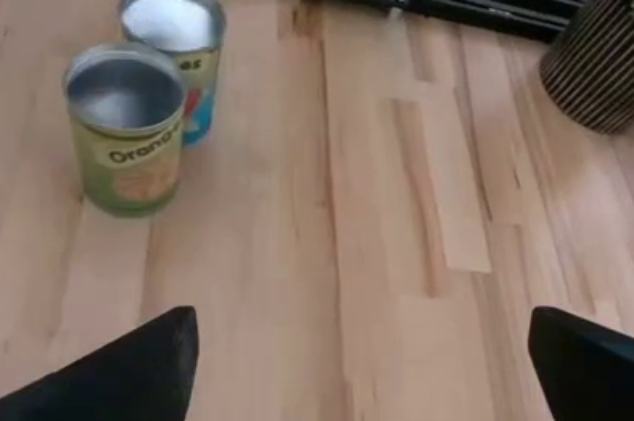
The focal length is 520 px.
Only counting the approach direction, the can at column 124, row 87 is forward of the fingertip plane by 21.0 cm.
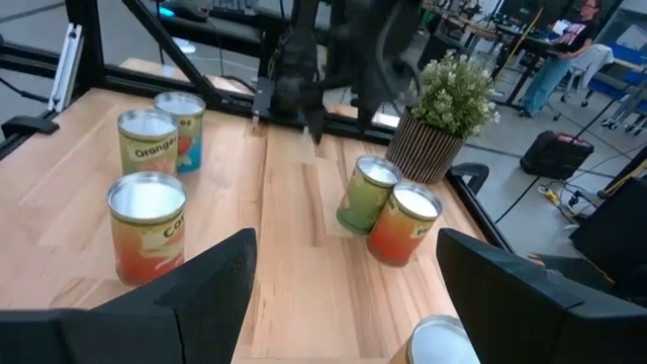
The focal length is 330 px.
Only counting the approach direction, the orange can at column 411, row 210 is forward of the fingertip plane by 26.6 cm.
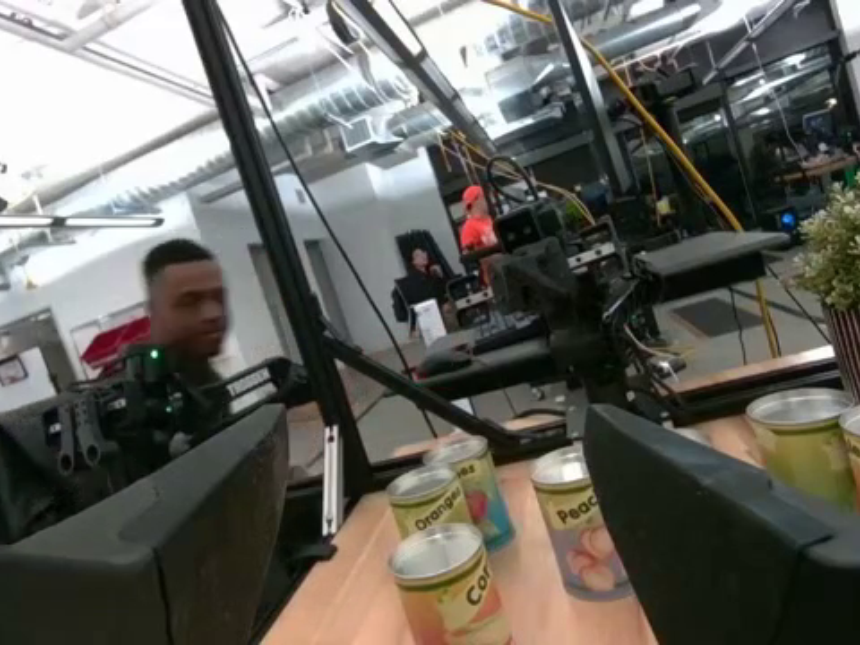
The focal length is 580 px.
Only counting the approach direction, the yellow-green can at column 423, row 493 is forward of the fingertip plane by 31.8 cm.
